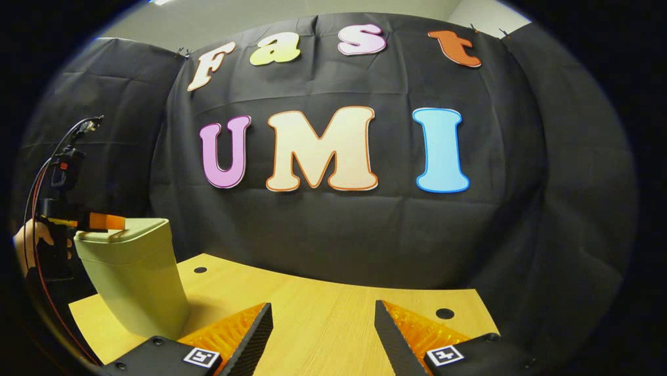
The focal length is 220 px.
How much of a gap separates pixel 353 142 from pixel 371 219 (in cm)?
25.7

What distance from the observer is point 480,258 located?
52.2 cm

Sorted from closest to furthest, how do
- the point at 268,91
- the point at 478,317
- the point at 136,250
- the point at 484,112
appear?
the point at 136,250 < the point at 478,317 < the point at 484,112 < the point at 268,91

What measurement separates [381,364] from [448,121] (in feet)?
2.260

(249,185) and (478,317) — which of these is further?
(249,185)

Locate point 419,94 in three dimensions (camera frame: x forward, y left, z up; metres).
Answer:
(0.568, -0.258, 0.333)

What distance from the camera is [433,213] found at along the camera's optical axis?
21.83 inches

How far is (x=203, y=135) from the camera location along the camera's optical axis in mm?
768

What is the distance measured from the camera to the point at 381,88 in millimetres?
600

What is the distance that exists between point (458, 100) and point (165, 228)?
0.856m

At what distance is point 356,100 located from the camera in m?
0.620

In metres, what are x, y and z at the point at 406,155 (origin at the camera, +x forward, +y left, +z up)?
(0.577, -0.201, 0.109)

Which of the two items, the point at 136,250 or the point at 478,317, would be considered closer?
the point at 136,250

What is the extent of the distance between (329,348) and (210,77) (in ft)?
4.016

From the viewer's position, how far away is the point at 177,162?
2.647ft

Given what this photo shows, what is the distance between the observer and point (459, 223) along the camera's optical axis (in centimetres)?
53.4

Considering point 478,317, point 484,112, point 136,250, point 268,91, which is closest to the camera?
point 136,250

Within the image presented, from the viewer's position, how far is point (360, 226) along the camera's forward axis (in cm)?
61.4

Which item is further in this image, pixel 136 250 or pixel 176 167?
pixel 176 167

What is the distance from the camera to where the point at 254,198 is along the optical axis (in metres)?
0.711

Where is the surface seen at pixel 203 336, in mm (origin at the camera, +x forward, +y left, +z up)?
(69, 67, -83)

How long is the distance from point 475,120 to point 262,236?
2.699ft

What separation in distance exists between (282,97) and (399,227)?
615mm
